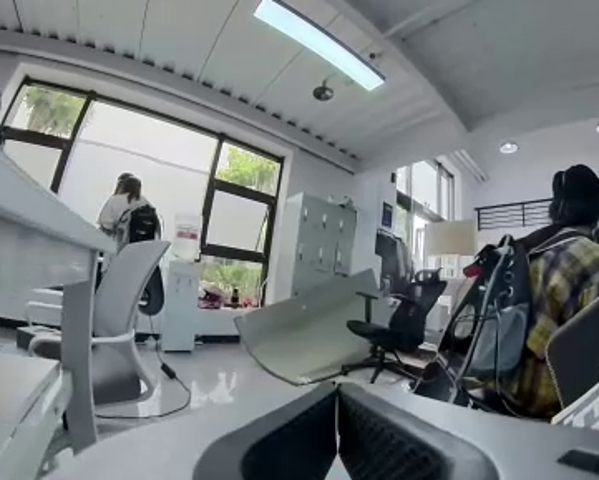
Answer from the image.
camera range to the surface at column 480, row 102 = 2.16 m
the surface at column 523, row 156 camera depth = 5.58 m
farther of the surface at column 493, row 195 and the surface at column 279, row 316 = the surface at column 493, row 195
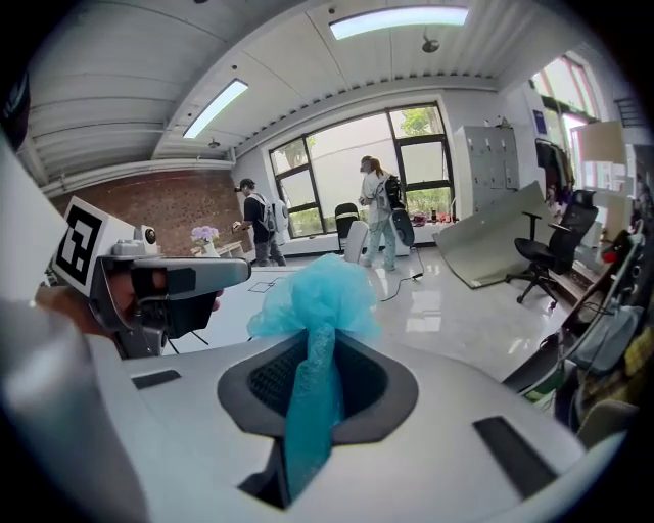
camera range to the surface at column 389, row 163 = 2.44 m
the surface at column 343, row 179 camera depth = 2.84 m
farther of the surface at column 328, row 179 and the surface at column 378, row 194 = the surface at column 328, row 179
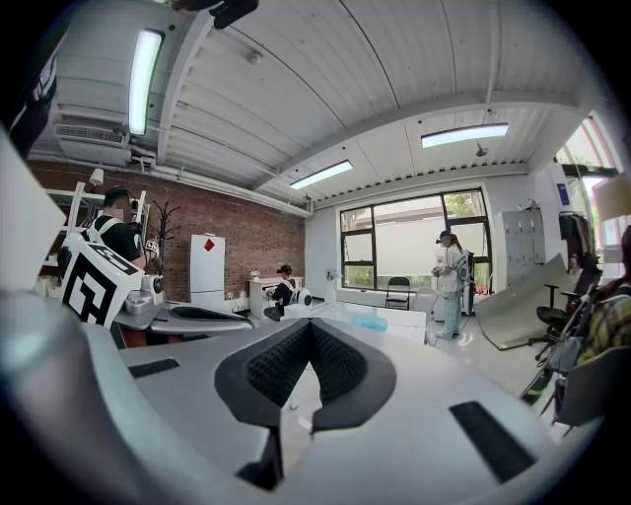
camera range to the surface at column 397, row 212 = 3.26 m
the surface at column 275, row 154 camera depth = 2.22 m
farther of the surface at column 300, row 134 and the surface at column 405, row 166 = the surface at column 405, row 166
